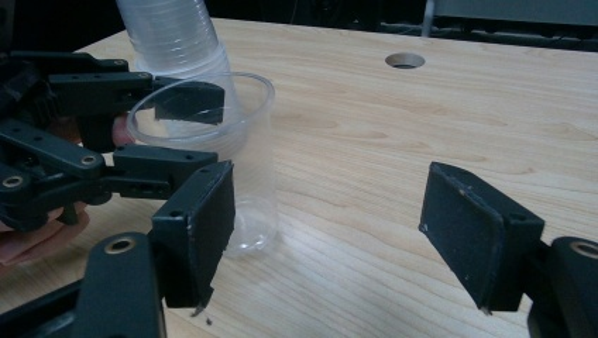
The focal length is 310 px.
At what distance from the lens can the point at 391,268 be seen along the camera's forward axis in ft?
0.63

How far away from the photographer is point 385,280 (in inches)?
7.34

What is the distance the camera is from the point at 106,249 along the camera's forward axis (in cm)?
6.8

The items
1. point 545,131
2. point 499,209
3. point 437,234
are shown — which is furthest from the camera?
point 545,131

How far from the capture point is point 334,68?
402 millimetres

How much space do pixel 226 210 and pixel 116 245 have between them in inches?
1.33

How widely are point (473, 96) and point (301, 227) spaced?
24.2cm

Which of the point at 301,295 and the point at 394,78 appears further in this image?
the point at 394,78

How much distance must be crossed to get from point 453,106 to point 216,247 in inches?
11.94

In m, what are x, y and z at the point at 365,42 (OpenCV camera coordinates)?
(0.100, -0.187, 0.453)

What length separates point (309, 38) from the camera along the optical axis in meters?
0.49

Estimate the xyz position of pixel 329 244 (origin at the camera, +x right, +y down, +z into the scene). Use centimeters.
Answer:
(2.1, 5.2, 20.9)

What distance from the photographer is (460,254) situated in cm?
7.2

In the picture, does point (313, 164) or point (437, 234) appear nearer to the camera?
point (437, 234)

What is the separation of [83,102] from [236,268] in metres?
0.13

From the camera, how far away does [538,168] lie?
0.24m

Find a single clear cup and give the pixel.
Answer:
(243, 162)

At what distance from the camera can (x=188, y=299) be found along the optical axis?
0.250ft
